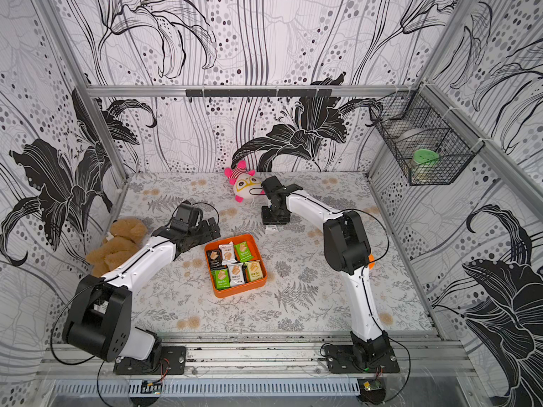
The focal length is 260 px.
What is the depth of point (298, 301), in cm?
86.0
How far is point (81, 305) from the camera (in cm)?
43.9
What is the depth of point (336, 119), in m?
1.059
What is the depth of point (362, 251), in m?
0.619
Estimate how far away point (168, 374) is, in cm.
73.0
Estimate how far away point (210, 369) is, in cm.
74.1
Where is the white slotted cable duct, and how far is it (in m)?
(61, 387), 0.723 m
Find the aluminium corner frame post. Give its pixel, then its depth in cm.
(95, 115), 99.5 cm
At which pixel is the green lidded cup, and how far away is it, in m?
(423, 162), 0.732 m
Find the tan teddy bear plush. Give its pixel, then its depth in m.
(126, 233), 0.930 m
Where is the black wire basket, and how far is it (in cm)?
(431, 144), 82.6 cm
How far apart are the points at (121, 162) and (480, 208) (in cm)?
131.1
